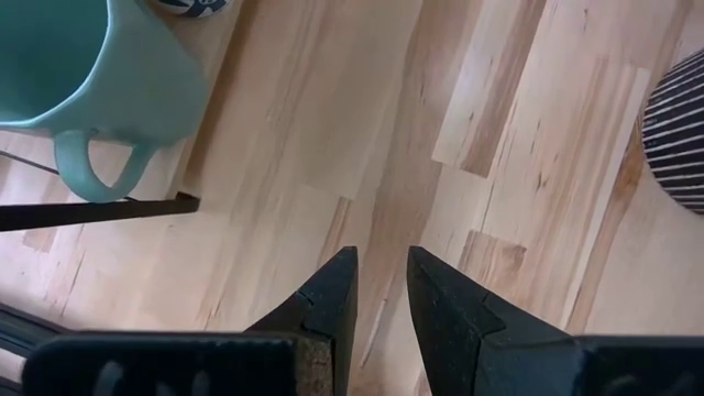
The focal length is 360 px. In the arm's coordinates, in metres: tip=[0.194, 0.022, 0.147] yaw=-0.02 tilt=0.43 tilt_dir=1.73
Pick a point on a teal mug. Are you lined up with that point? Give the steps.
Teal mug: pixel (103, 78)
Spot straight below the gripper: (387, 242)
Offset right in the picture ≈ -0.113 m
Offset up in the picture ≈ 0.072 m
Picture right, in the arm's axes = (cos(yaw), sin(yaw)) = (cos(-0.02), sin(-0.02)) = (1.000, -0.020)
Picture up, in the arm's axes = (-sin(yaw), cos(yaw)) = (0.020, 1.000)
Move = offset right · picture right + offset up · picture up = -0.113 · (1.000, -0.020) + 0.072 · (0.020, 1.000) = (-0.112, 0.074) m
New position = tip + move = (0.194, 0.022) + (-0.112, 0.074) = (0.082, 0.096) m
Distance to move = √((-0.112)² + 0.074²) = 0.134 m
Lined up (within 0.02 m)? 0.134 ≥ 0.02, so no
